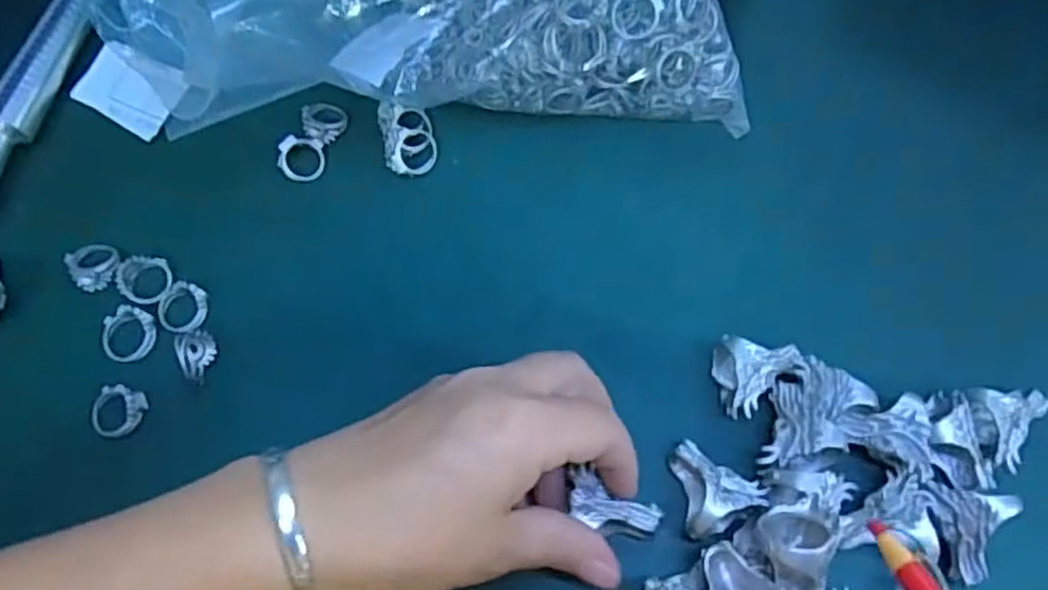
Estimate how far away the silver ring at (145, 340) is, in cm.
33.4
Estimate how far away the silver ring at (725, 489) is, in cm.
30.3
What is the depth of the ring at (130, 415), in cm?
32.5
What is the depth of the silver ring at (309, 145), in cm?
36.5
